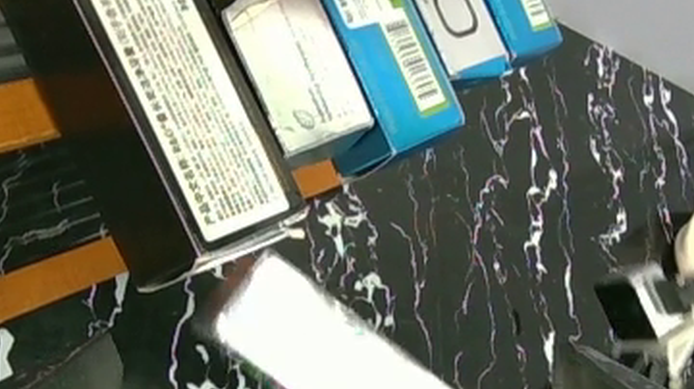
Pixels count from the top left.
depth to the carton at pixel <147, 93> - 23.1 centimeters
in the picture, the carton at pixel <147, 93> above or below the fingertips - above
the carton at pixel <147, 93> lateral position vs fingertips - 6.1 centimeters left
